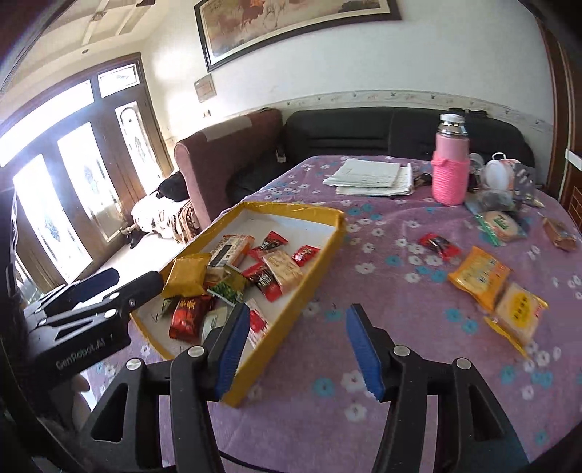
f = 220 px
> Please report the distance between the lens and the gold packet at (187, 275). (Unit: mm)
278 mm
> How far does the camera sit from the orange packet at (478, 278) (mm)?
220 mm
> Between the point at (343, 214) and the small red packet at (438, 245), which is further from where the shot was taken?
the point at (343, 214)
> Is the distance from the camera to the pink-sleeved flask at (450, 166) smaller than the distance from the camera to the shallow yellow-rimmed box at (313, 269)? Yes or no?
no
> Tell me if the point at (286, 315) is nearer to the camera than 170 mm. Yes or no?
no
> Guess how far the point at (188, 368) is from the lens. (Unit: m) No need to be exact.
0.06 m
